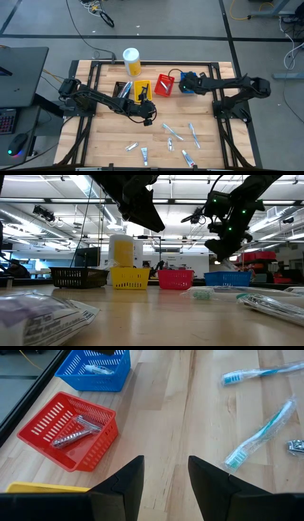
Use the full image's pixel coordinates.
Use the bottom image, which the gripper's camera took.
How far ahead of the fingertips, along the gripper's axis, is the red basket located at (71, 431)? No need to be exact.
21 centimetres

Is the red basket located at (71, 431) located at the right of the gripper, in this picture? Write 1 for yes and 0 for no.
0

